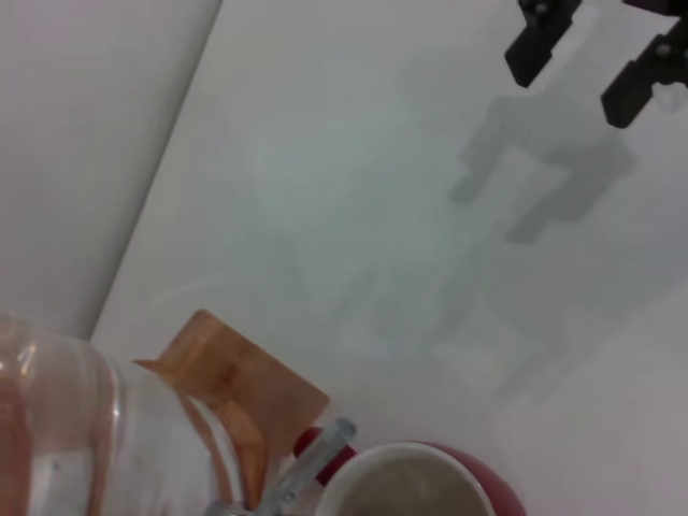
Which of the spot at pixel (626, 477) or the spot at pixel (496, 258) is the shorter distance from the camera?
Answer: The spot at pixel (626, 477).
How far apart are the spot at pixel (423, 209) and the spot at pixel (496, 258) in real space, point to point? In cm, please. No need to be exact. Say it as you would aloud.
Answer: Six centimetres.
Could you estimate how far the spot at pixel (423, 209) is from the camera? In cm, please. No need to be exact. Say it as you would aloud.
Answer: Forty-one centimetres.
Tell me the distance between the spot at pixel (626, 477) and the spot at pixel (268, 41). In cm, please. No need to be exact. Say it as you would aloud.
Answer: Thirty-eight centimetres.
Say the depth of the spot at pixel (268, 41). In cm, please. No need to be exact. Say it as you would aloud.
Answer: Fifty-one centimetres.
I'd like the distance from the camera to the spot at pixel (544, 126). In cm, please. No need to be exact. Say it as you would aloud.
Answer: Forty centimetres.
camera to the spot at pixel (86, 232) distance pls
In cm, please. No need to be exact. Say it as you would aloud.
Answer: Forty-five centimetres.
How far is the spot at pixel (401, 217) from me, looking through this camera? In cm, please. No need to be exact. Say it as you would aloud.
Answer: Forty-one centimetres.
